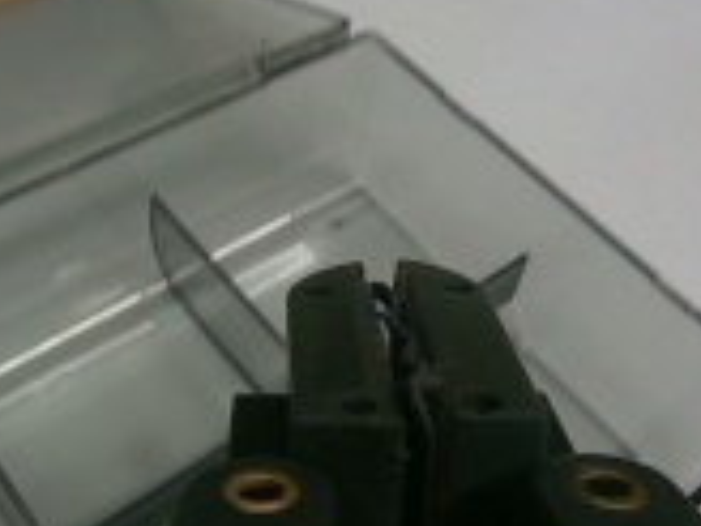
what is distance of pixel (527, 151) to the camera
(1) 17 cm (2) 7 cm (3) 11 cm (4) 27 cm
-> (4)
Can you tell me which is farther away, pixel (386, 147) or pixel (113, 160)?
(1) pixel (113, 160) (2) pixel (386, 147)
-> (2)
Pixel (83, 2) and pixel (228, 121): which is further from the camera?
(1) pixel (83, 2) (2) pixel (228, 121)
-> (1)
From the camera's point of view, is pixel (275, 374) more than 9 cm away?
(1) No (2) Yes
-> (2)
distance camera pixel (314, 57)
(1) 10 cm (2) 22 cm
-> (2)
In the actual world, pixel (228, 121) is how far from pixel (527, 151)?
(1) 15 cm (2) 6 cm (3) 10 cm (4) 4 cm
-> (3)
